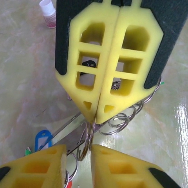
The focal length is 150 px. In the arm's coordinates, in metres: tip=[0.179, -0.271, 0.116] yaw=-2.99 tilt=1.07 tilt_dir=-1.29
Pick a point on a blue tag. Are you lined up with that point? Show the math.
Blue tag: at (42, 139)
Spot straight below the gripper: (99, 163)
Error right in the picture ≈ -0.073 m
Error up in the picture ≈ 0.030 m
Picture right, in the arm's axes = (cos(yaw), sin(yaw)) = (cos(-2.99), sin(-2.99)) = (-0.989, -0.151)
Picture up, in the arm's axes = (-sin(yaw), cos(yaw)) = (0.151, -0.989)
Move = error right · picture right + error up · picture up = -0.073 · (-0.989, -0.151) + 0.030 · (0.151, -0.989) = (0.077, -0.019) m
Target = tip + move = (0.179, -0.271) + (0.077, -0.019) = (0.256, -0.290) m
Length of the move = √(0.077² + (-0.019)²) = 0.079 m
Lined up (within 0.02 m)? 0.079 ≥ 0.02, so no
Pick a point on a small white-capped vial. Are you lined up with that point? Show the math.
Small white-capped vial: at (48, 11)
Spot straight below the gripper: (99, 163)
Error right in the picture ≈ -0.081 m
Error up in the picture ≈ 0.274 m
Picture right, in the arm's axes = (cos(yaw), sin(yaw)) = (cos(-2.99), sin(-2.99)) = (-0.989, -0.151)
Picture up, in the arm's axes = (-sin(yaw), cos(yaw)) = (0.151, -0.989)
Move = error right · picture right + error up · picture up = -0.081 · (-0.989, -0.151) + 0.274 · (0.151, -0.989) = (0.121, -0.259) m
Target = tip + move = (0.179, -0.271) + (0.121, -0.259) = (0.300, -0.530) m
Length of the move = √(0.121² + (-0.259)²) = 0.286 m
Lined up (within 0.02 m)? 0.286 ≥ 0.02, so no
